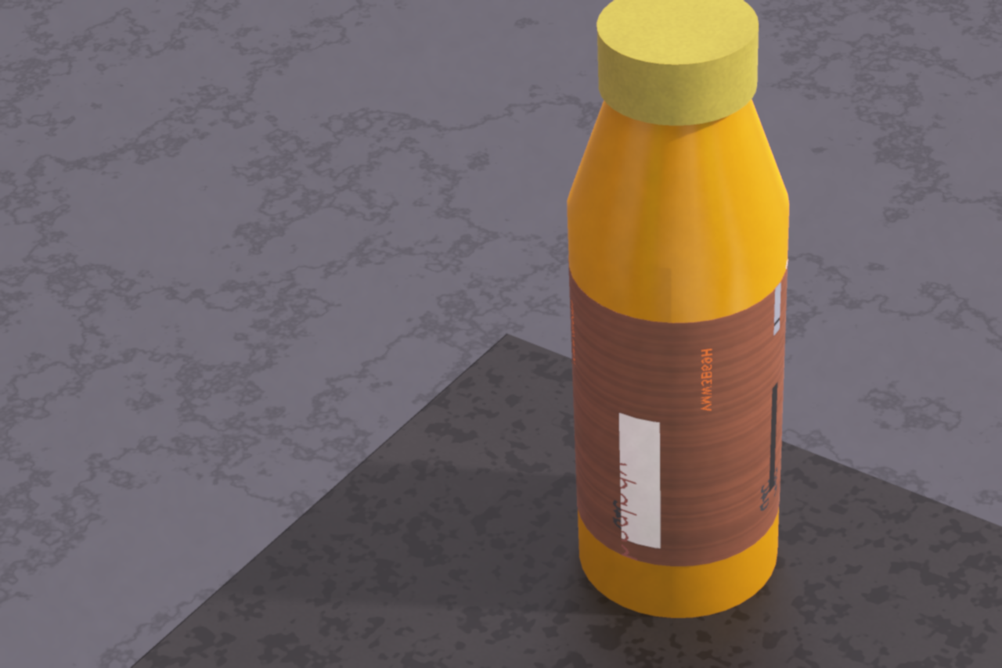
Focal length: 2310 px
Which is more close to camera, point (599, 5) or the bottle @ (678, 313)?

bottle @ (678, 313)

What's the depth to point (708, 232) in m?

0.44

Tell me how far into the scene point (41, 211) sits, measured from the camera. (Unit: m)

2.21

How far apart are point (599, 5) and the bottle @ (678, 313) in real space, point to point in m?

2.07

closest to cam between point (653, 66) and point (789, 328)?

point (653, 66)

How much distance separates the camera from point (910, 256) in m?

2.09

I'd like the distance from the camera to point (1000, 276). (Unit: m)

2.06

